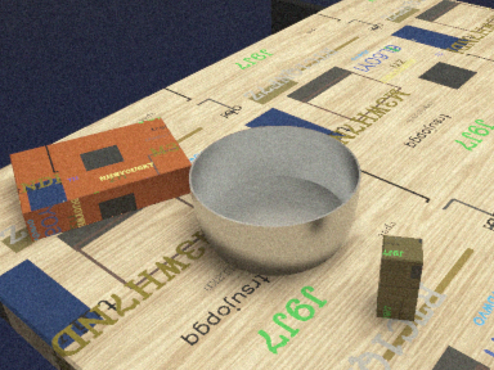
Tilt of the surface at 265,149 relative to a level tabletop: 84 degrees
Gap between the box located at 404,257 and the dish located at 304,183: 3.7 cm
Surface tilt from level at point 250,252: 82 degrees
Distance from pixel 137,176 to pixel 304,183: 13.5 cm
